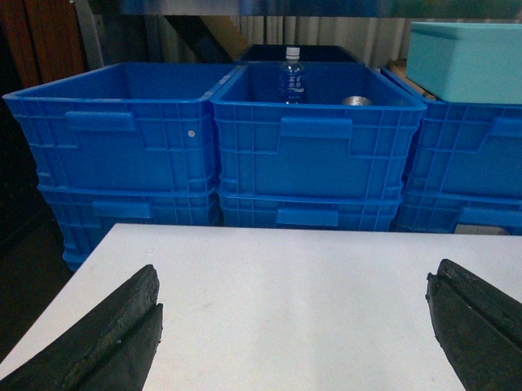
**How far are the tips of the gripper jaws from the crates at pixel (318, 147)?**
42.5 cm

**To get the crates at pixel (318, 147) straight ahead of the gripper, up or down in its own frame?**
down

